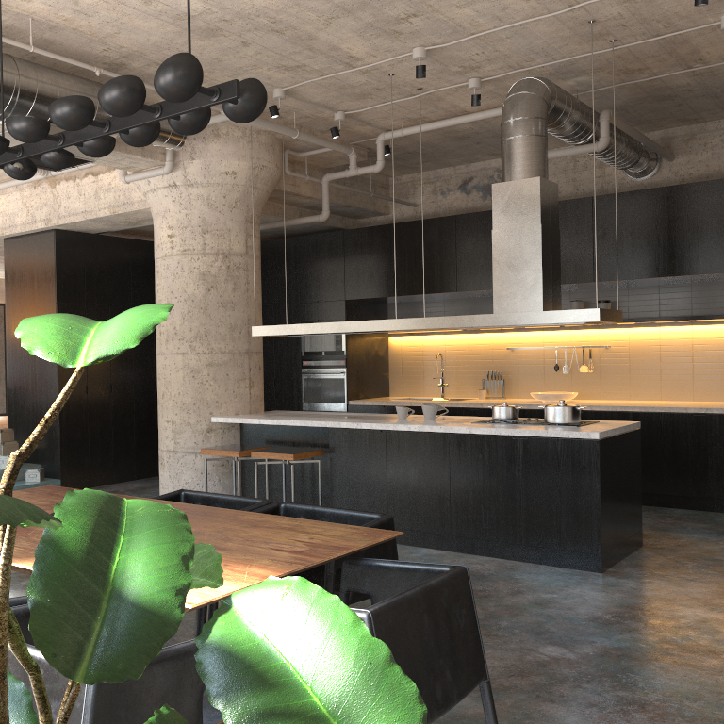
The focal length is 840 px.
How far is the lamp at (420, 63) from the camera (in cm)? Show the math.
Endpoints: (419, 46), (419, 79)
Physical span ≈ 24.5 cm
Apparent span = 79 - 46 = 33 px
Depth = focal length * physical span / apparent span = 840 * 24.5 / 33 = 623.6 cm
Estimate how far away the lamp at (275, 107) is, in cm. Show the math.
Endpoints: (280, 88), (273, 119)
Physical span ≈ 27.1 cm
Apparent span = sqrt((280 - 273)^2 + (119 - 88)^2) = 32 px
Depth = focal length * physical span / apparent span = 840 * 27.1 / 32 = 711.4 cm
